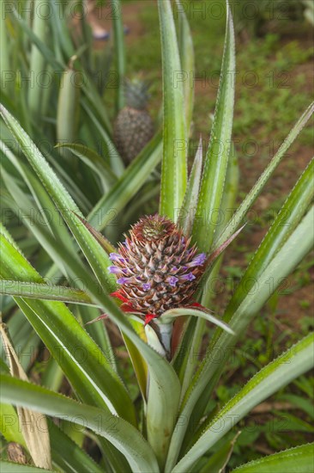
the immature pineapple in background tip-to-tip length	0.6 feet
measured depth of the immature pineapple in background	5.6 feet
breadth of the immature pineapple in background	0.3 feet
